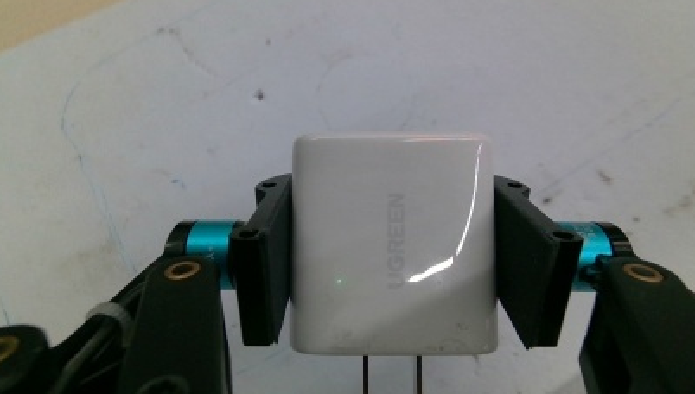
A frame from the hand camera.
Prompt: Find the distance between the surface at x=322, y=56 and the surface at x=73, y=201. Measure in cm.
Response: ~14.0 centimetres

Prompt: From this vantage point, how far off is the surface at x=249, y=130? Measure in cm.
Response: ~18.7 centimetres

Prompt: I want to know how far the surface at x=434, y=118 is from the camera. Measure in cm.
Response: ~18.7 centimetres

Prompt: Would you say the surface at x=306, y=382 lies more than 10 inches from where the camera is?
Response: No

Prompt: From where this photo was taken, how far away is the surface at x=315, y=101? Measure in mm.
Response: ~191 millimetres

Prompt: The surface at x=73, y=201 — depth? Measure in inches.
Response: ~7.0 inches

